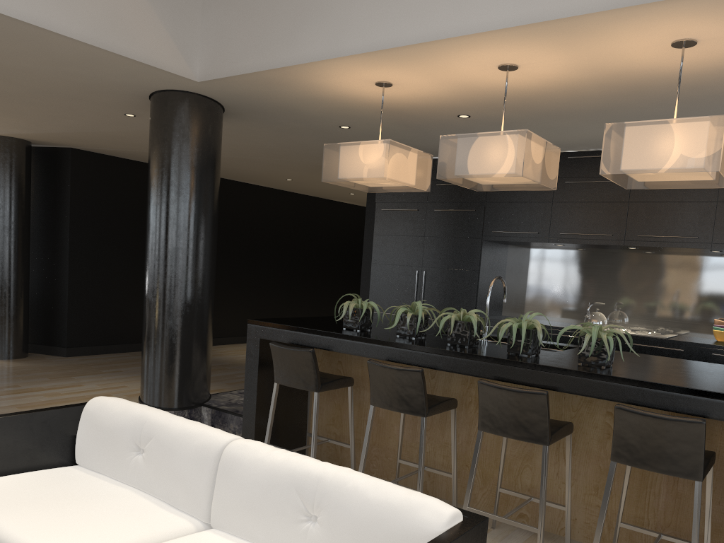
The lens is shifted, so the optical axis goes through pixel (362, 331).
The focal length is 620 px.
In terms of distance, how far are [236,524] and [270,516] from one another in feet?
0.59

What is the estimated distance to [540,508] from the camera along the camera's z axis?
307 centimetres

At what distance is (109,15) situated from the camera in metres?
3.96

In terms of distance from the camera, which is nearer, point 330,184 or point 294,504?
point 294,504

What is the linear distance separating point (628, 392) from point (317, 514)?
1.62 metres

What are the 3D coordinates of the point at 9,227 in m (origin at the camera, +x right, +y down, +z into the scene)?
(-4.34, -1.28, 7.68)

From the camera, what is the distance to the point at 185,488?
95.7 inches

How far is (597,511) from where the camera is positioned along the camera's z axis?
3540mm

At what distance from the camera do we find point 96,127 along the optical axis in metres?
6.58

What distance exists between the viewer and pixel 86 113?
591 cm

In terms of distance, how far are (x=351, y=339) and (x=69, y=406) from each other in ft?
5.27

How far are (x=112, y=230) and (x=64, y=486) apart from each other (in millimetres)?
6779

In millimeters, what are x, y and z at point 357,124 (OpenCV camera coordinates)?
(-41, -1842, 5566)

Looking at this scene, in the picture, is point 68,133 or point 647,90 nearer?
point 647,90

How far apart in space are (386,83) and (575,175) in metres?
2.60

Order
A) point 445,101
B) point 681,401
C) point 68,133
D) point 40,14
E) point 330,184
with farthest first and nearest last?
point 330,184 > point 68,133 > point 445,101 > point 40,14 > point 681,401

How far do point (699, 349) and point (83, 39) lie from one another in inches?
209

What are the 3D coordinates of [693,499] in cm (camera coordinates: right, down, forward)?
(172, 88, 325)

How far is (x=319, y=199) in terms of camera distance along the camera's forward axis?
39.5 ft

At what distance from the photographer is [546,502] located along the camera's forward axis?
3472 mm

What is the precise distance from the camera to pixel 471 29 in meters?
3.27

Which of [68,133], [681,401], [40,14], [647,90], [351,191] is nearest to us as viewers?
[681,401]

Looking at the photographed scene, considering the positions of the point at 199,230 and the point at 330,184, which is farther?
the point at 330,184
